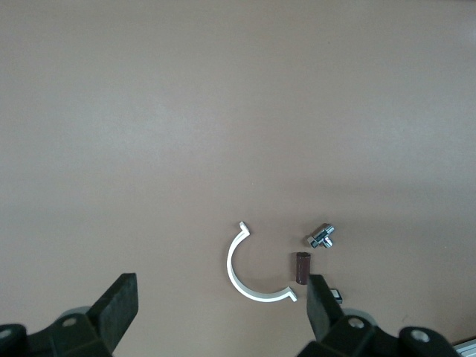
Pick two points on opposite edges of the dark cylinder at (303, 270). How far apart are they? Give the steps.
Real size ≈ 6.5 cm
Endpoints: (303, 252), (303, 284)
Apparent size = 284 − 252 = 32 px
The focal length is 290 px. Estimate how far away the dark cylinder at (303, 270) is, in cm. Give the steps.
Depth = focal length × real size / apparent size = 290 × 6.5 / 32 = 58.9 cm
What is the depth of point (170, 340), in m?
0.640
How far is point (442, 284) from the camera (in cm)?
60.8
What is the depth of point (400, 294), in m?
0.613
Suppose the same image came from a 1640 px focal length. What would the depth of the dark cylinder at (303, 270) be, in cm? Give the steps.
Depth = focal length × real size / apparent size = 1640 × 6.5 / 32 = 333.1 cm
